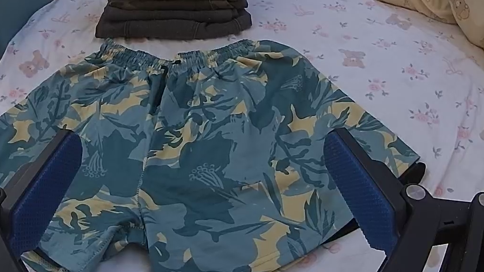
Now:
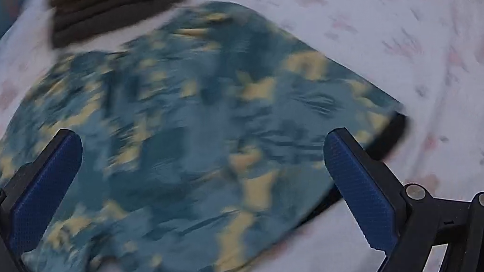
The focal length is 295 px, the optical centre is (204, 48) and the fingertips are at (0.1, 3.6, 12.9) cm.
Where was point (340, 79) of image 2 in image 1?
[374, 130]
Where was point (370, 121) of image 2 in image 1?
[395, 166]
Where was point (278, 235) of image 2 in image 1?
[310, 246]
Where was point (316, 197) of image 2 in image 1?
[346, 219]
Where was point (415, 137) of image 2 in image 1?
[428, 183]
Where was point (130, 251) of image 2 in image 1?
[161, 241]
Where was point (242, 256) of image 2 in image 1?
[276, 261]
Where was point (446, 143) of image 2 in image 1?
[451, 193]
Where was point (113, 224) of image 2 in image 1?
[143, 213]
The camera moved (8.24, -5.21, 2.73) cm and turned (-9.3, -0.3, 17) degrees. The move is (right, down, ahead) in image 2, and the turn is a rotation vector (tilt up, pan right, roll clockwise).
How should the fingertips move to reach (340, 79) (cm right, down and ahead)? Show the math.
In image 1: (374, 130)
Lens distortion: large, but it has little effect on this depth
Without the rotation = (374, 130) rotated by (9.3, 0.3, -17) degrees = (382, 29)
Disparity in y = 29 - 79 = -50 px
Pixels from centre = 29 - 48 = -19 px
Depth = (focal length · move down - pixels from centre · move ahead) / disparity = (295 · (-5.21) - (-19) · 2.73) / (-50) = (-1536.95 - (-51.87)) / (-50) = -1485.08 / (-50) = 29.7 cm
Right of the camera ≈ 14.9 cm
Down from the camera ≈ 3.5 cm
Offset = (right, down, depth) - fingertips = (14.9, 3.5, 29.7) - (0.1, 3.6, 12.9) = (14.8, -0.1, 16.8) cm
Would the fingertips close on that exact spot? no
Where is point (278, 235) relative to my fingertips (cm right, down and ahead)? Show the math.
In image 1: (310, 246)
Lens distortion: large, but it has little effect on this depth
Without the rotation = (310, 246) rotated by (9.3, 0.3, -17) degrees = (346, 148)
Disparity in y = 148 - 235 = -87 px
Pixels from centre = 148 - 48 = 100 px
Depth = (focal length · move down - pixels from centre · move ahead) / disparity = (295 · (-5.21) - 100 · 2.73) / (-87) = (-1536.95 - 273) / (-87) = -1809.95 / (-87) = 20.8 cm
Right of the camera ≈ 6.3 cm
Down from the camera ≈ 15.9 cm
Offset = (right, down, depth) - fingertips = (6.3, 15.9, 20.8) - (0.1, 3.6, 12.9) = (6.2, 12.3, 7.9) cm
Would the fingertips close on that exact spot? no
